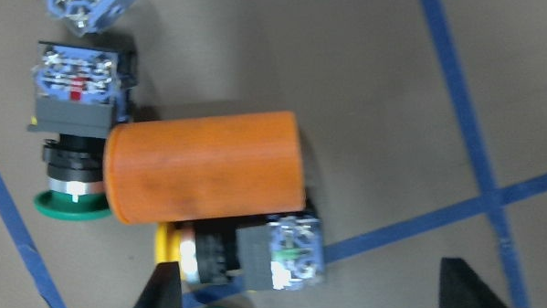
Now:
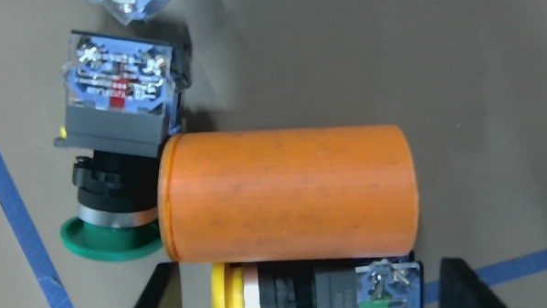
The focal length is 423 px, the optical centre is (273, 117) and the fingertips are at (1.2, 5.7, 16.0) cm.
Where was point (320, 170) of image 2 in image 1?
[227, 144]
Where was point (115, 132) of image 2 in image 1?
[74, 119]
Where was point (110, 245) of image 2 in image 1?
[73, 207]
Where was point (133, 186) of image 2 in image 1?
[90, 161]
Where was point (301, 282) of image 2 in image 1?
[229, 237]
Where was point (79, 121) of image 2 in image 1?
[46, 110]
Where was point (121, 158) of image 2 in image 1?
[80, 139]
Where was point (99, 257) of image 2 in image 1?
[65, 217]
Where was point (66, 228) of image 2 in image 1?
[38, 196]
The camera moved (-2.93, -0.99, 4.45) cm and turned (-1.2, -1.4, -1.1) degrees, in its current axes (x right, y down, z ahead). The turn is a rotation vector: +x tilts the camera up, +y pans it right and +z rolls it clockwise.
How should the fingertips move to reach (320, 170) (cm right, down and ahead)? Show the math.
In image 1: (227, 144)
Lens distortion: small
Without the rotation = (227, 144) rotated by (1.2, 1.4, 1.1) degrees = (237, 134)
Parallax in x = 237 - 320 = -83 px
Pixels from centre = 237 - 273 = -36 px
Depth = (focal length * move right - pixels from centre * move ahead) / parallax = (423 * (-2.93) - (-36) * 4.45) / (-83) = (-1239.39 - (-160.2)) / (-83) = -1079.19 / (-83) = 13.0 cm
Right of the camera = (x - centre x) * depth / focal length = (320 - 273) * 13.0 / 423 = 1.4 cm
Down from the camera = (y - centre y) * depth / focal length = (170 - 117) * 13.0 / 423 = 1.6 cm
Offset = (right, down, depth) - fingertips = (1.4, 1.6, 13.0) - (1.2, 5.7, 16.0) = (0.2, -4.1, -3.0) cm
If I closed now, would that point be between the fingertips? no
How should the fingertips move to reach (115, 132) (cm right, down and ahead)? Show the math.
In image 1: (74, 119)
Lens distortion: small
Without the rotation = (74, 119) rotated by (1.2, 1.4, 1.1) degrees = (87, 106)
Parallax in x = 87 - 115 = -28 px
Pixels from centre = 87 - 273 = -186 px
Depth = (focal length * move right - pixels from centre * move ahead) / parallax = (423 * (-2.93) - (-186) * 4.45) / (-28) = (-1239.39 - (-827.7)) / (-28) = -411.69 / (-28) = 14.7 cm
Right of the camera = (x - centre x) * depth / focal length = (115 - 273) * 14.7 / 423 = -5.5 cm
Down from the camera = (y - centre y) * depth / focal length = (132 - 117) * 14.7 / 423 = 0.5 cm
Offset = (right, down, depth) - fingertips = (-5.5, 0.5, 14.7) - (1.2, 5.7, 16.0) = (-6.7, -5.2, -1.3) cm
If I closed now, would that point be between the fingertips? no
